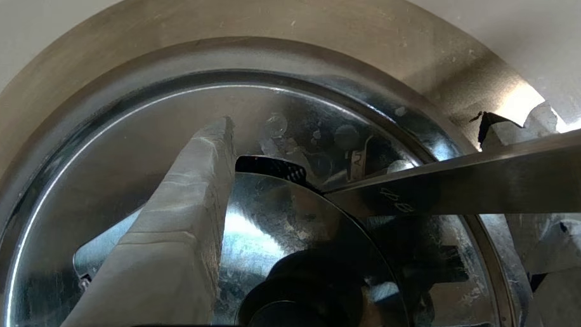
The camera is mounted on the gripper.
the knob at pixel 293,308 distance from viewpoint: 0.136 m
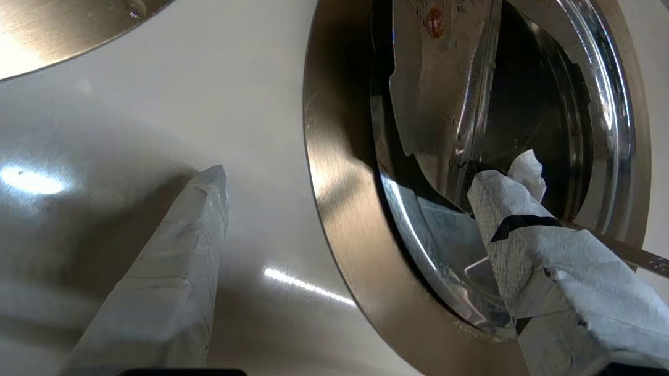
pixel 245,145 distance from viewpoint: 0.149 m
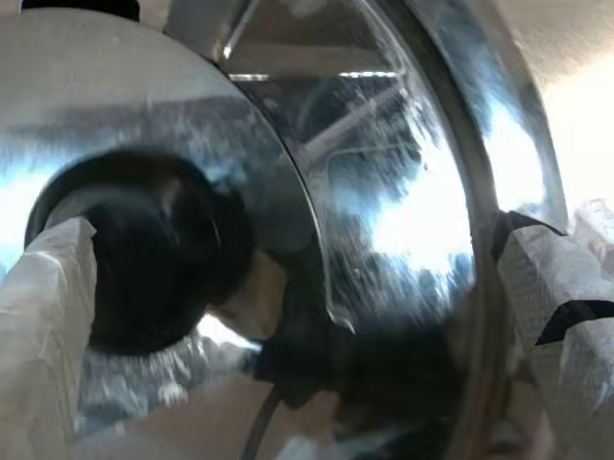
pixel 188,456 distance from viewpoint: 0.121 m
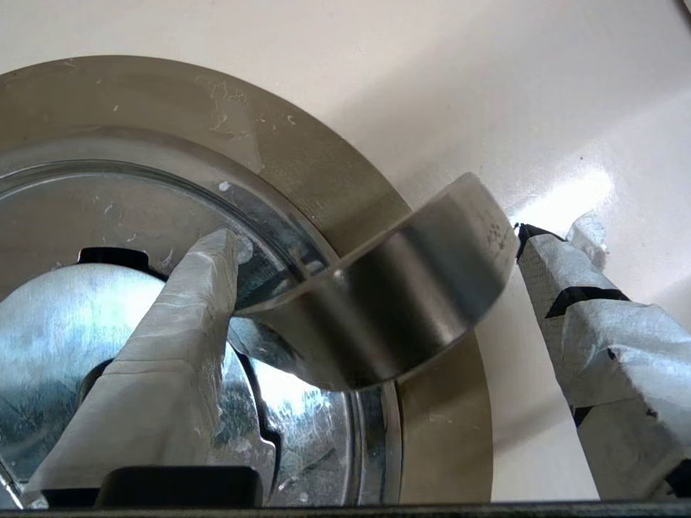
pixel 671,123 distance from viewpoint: 0.155 m
